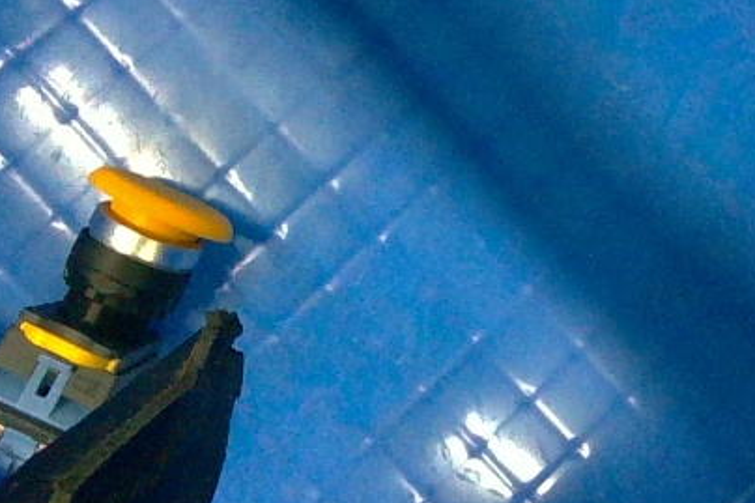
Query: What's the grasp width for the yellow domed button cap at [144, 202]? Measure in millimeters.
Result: 14 millimeters
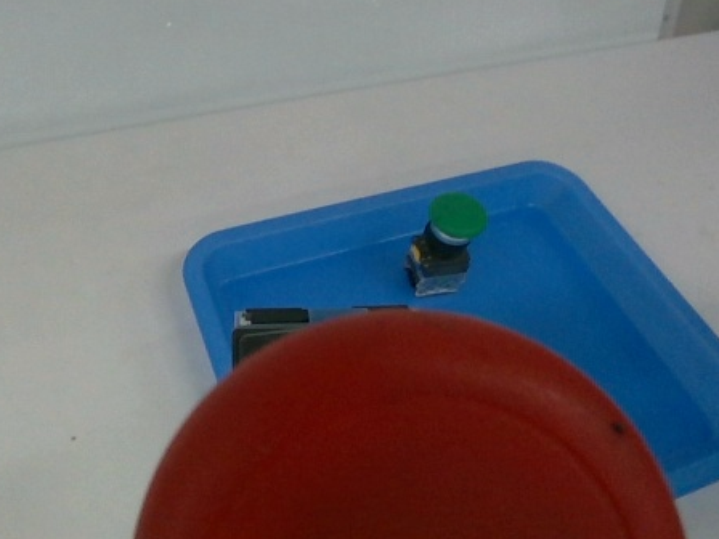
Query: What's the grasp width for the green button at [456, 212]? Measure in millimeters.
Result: 38 millimeters
